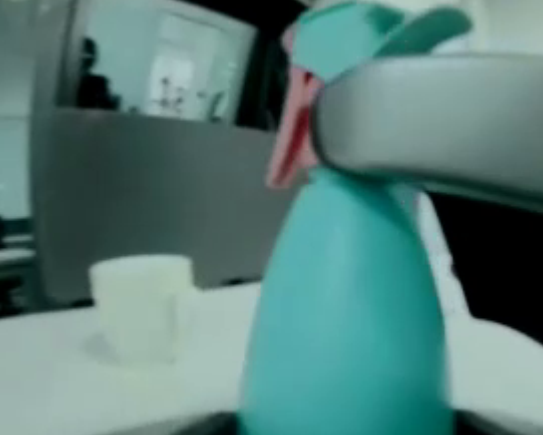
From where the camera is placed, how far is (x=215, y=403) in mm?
173

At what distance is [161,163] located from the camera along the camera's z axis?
0.41 m

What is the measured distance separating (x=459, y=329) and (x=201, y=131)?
41.8 cm

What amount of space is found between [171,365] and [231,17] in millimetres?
1253

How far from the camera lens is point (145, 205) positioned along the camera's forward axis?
0.40 m

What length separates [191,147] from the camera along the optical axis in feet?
1.42

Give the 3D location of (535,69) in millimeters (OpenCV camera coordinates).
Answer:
(46, -30, 40)

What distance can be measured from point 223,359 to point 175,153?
11.35 inches

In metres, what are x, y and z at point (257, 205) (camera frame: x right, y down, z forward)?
(-0.022, -0.019, 0.487)

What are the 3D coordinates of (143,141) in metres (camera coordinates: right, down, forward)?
(-0.168, -0.100, 0.399)

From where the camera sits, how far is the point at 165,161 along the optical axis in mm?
414

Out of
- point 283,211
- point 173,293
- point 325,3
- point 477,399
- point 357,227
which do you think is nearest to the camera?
point 357,227

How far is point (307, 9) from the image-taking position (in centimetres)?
103.2

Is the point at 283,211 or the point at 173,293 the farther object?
the point at 283,211

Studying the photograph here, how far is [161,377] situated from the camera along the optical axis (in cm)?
20.7

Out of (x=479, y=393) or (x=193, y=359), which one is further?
(x=193, y=359)

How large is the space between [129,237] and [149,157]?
0.11m

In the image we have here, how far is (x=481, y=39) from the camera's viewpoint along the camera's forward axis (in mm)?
1478

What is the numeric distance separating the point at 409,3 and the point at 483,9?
105.5 cm

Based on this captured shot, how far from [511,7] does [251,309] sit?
7.926ft

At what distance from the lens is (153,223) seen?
407 mm

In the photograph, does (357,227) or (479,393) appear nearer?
(357,227)

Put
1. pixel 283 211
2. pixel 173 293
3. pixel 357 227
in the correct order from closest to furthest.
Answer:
pixel 357 227 < pixel 173 293 < pixel 283 211
